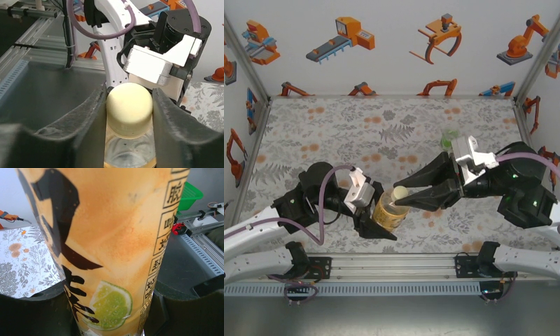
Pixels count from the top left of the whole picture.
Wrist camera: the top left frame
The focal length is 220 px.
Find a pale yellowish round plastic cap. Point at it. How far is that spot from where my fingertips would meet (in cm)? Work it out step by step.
Where the fingertips would meet: at (131, 91), depth: about 14.9 cm
Pale yellowish round plastic cap: at (129, 102), depth: about 12.9 cm
Forward = object depth - fingertip depth = 12.9 - 14.9 = -2.0 cm
Right of the fingertips: about 0.0 cm
Down from the fingertips: about 0.4 cm
Total distance = sqrt(forward^2 + right^2 + down^2) = sqrt((-2.0)^2 + 0.0^2 + 0.4^2) = 2.0 cm
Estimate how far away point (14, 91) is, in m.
0.779
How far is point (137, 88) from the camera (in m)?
0.135
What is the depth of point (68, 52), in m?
0.883
